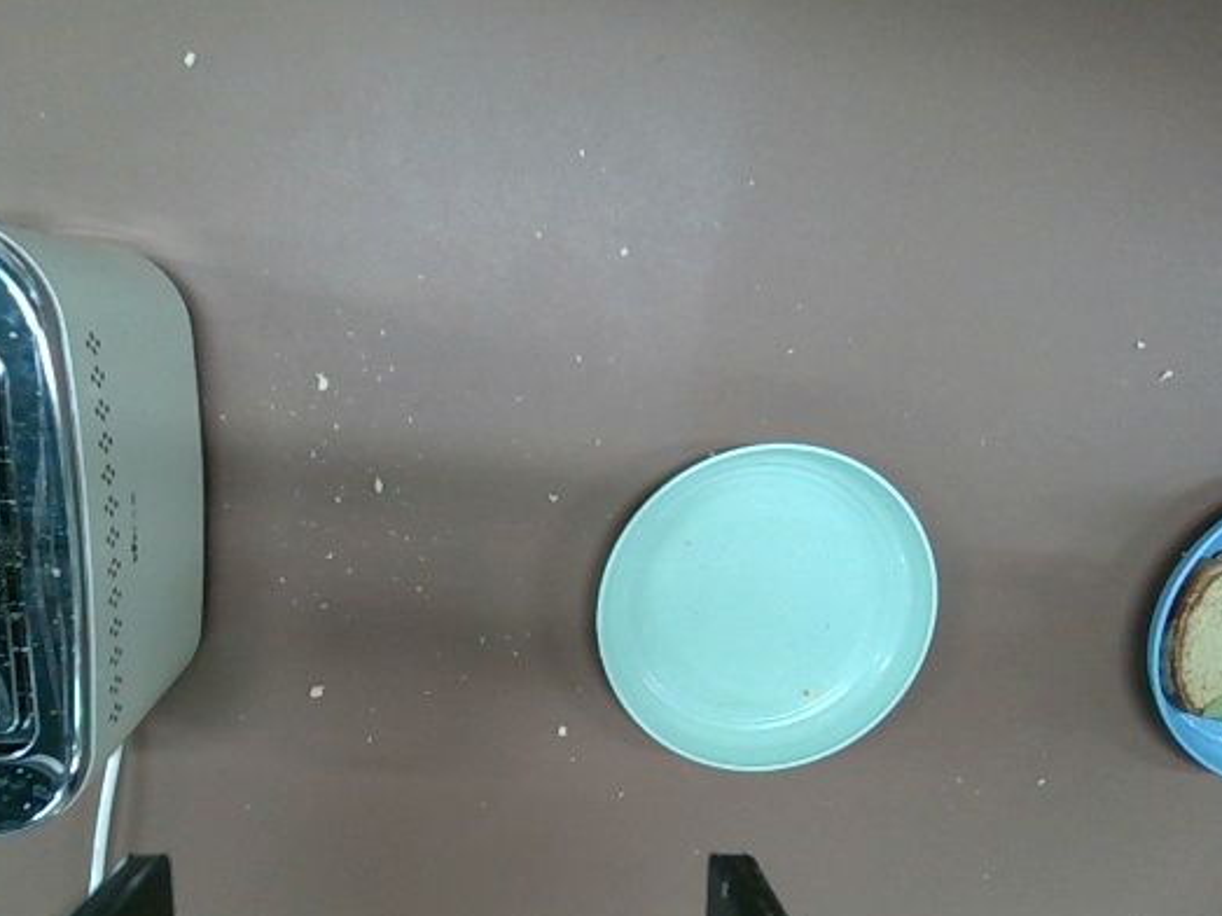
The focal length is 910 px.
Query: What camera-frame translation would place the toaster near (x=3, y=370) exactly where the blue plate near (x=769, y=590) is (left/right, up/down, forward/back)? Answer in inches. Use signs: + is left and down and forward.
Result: [-13.3, 3.6, 8.5]
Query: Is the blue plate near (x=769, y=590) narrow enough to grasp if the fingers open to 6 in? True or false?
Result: False.
